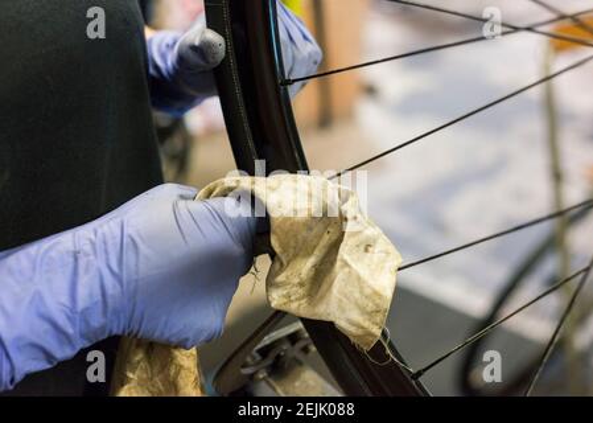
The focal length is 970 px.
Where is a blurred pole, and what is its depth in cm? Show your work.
Pixel: (560, 226)
Edges: (547, 49), (573, 393)
Size in the image = sqrt((573 - 547)^2 + (393 - 49)^2) = 345 px
Actual size ≈ 80.0 cm
Depth = focal length * actual size / size in the image = 970 * 80.0 / 345 = 224.9 cm
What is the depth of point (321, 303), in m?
1.113
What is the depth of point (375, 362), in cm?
122.5
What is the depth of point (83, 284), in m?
1.141
